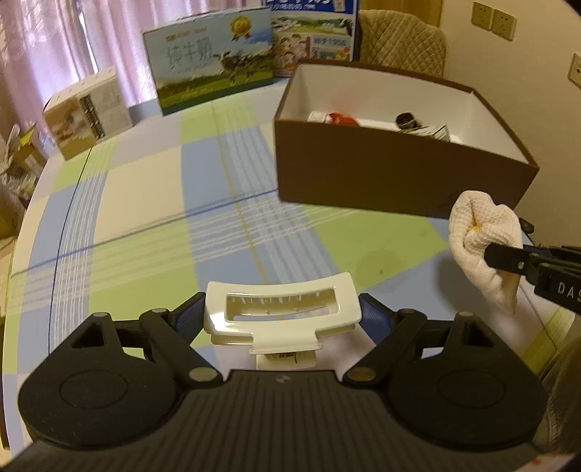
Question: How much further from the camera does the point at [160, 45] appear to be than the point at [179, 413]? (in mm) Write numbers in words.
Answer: three hundred forty-seven millimetres

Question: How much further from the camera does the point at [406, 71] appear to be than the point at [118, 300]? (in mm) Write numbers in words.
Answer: one hundred nineteen millimetres

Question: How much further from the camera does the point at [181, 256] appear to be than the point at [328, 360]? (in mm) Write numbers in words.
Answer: seventy-seven millimetres

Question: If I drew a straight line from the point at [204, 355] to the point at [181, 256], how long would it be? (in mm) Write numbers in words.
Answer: one hundred twenty-one millimetres

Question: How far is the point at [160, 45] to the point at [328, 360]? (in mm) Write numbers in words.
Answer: five hundred seventy-five millimetres

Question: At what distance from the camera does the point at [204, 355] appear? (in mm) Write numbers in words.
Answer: two hundred twenty-six millimetres

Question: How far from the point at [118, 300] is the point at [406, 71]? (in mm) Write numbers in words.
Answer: five hundred fifty-two millimetres

